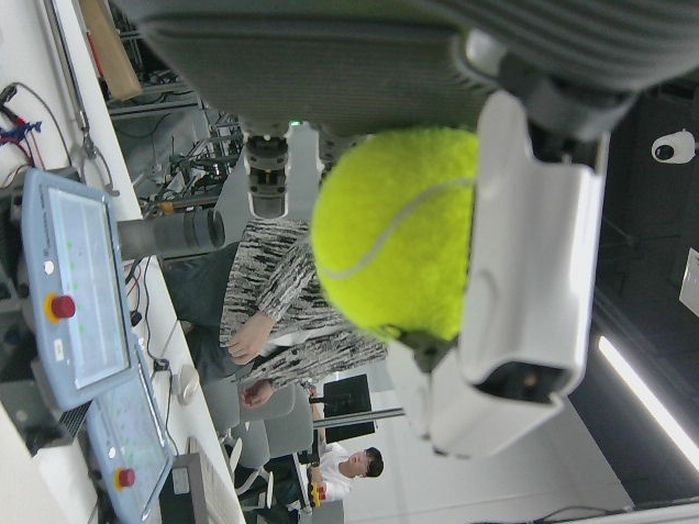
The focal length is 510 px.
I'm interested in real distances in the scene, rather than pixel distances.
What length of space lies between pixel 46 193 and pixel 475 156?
2.034ft

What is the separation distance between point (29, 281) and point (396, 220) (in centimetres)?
57.3

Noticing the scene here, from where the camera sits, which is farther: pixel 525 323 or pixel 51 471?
pixel 51 471

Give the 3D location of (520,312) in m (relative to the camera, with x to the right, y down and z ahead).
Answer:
(0.024, 0.007, 0.071)

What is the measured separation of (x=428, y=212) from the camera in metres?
0.101

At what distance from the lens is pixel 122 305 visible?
736 millimetres

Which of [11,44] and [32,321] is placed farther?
[11,44]

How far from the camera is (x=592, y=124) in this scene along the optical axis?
63 millimetres

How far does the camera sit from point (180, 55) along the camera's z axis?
78mm

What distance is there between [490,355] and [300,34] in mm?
53

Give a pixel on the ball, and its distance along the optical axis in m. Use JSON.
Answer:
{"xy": [401, 232], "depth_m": 0.104}

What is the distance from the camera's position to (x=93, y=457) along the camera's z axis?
0.740m

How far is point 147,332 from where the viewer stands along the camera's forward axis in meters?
1.095

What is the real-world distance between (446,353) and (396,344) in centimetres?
1.9

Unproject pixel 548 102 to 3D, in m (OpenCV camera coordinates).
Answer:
(0.025, -0.020, 0.062)

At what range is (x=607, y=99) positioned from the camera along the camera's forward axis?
2.37 inches

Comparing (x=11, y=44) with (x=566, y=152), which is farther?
(x=11, y=44)

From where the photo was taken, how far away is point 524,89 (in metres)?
0.065
